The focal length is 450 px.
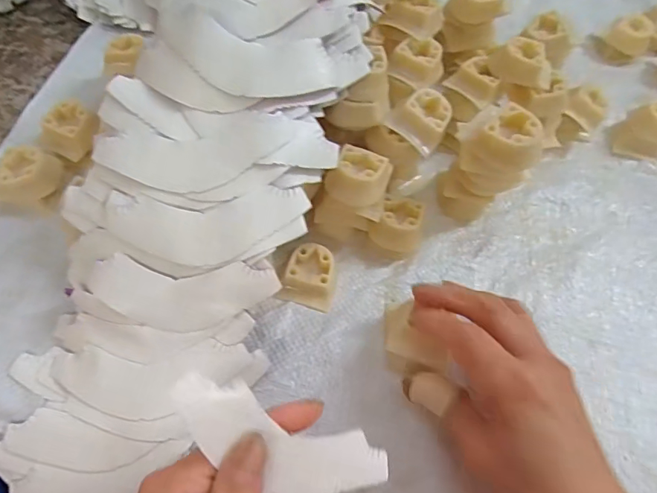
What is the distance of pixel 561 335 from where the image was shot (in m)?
0.314

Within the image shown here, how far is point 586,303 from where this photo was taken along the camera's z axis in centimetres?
32.8

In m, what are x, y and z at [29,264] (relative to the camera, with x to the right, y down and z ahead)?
(-0.205, 0.012, 0.293)

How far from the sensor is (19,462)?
0.241m

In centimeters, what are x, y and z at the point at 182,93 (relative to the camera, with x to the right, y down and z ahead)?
(-8.7, -9.1, 26.0)

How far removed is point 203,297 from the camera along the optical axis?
10.02 inches

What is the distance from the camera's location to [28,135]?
0.354 metres

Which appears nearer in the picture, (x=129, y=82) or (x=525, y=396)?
(x=525, y=396)

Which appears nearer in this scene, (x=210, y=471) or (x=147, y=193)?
(x=210, y=471)

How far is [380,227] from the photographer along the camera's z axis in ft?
1.016

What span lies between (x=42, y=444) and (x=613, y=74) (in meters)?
0.574

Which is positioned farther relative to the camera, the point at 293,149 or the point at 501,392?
the point at 293,149

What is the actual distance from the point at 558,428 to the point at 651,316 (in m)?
0.173

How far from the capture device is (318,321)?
30.0 cm

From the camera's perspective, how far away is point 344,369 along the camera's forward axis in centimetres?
28.4

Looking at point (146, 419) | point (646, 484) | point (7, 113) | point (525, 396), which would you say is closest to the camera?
point (525, 396)

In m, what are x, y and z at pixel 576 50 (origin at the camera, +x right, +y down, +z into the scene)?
(0.253, -0.201, 0.475)

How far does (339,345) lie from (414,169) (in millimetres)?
161

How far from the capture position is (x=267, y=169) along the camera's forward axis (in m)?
0.255

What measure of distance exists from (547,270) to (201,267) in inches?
9.82

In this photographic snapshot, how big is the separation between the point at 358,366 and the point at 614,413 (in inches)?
6.40

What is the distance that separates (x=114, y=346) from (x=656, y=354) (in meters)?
0.352

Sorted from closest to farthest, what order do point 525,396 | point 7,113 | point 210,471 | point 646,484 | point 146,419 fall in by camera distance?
point 210,471 < point 525,396 < point 146,419 < point 646,484 < point 7,113
